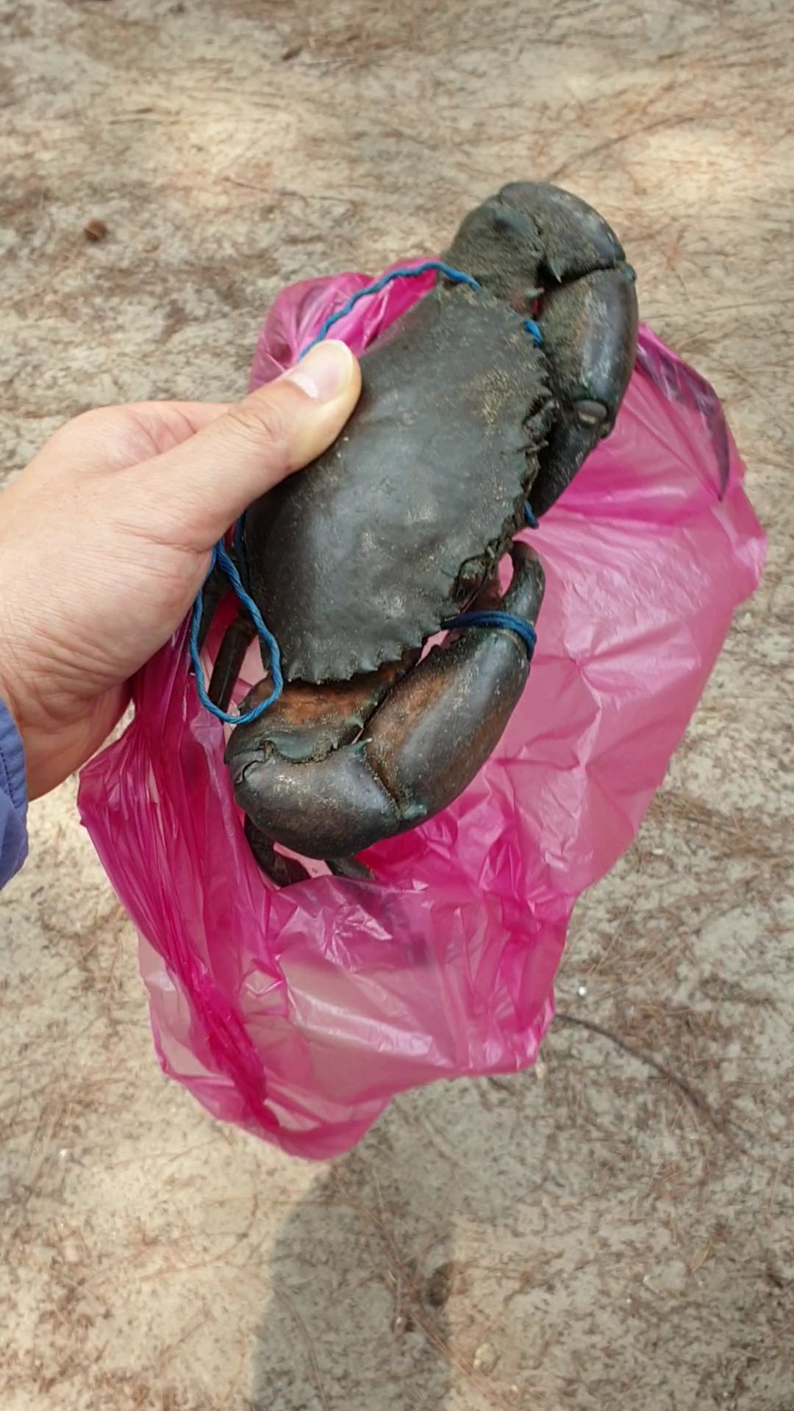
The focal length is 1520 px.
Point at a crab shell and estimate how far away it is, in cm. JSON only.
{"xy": [403, 492], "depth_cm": 41.3}
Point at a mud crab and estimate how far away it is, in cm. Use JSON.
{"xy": [423, 538], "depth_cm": 41.4}
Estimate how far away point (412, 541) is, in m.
0.414
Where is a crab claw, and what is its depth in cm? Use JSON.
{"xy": [577, 326], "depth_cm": 44.2}
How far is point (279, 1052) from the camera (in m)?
0.449
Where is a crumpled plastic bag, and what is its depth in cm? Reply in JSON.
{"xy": [482, 860], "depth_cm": 46.3}
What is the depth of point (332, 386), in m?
0.418
